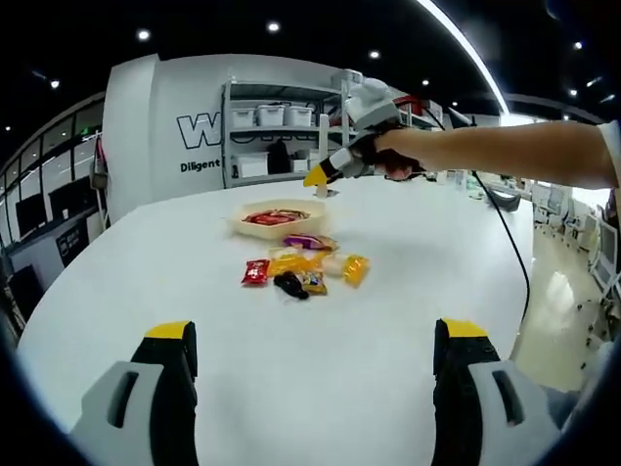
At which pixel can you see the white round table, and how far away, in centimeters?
(145,262), 26.7 centimeters

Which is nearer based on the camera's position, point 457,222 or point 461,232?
point 461,232

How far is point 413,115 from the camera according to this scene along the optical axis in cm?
311.6

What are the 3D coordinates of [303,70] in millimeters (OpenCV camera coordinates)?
(-125, -2574, 2543)

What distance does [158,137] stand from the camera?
6.047 feet

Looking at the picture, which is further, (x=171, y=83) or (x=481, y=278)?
(x=171, y=83)

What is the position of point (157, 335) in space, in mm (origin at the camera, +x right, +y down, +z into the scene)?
(-78, 52, 74)

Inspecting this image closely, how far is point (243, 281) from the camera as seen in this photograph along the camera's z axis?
8.89 inches

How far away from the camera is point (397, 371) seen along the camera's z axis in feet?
0.379

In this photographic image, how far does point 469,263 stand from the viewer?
243 mm

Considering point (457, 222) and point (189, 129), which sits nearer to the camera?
point (457, 222)

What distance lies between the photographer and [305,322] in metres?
0.173

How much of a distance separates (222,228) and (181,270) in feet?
0.589

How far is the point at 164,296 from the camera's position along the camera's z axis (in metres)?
0.196

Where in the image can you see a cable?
(512,242)

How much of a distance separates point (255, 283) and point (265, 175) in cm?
211.8

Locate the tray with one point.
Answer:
[276, 219]

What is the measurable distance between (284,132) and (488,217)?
2522 millimetres

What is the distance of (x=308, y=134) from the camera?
272.9 cm

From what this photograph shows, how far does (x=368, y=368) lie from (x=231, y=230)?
0.363 m
